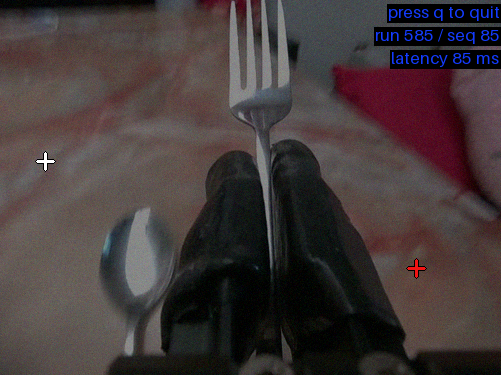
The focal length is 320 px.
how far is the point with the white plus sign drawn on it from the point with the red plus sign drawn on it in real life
Close to 29.6 cm.

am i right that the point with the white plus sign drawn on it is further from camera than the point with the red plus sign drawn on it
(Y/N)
Y.

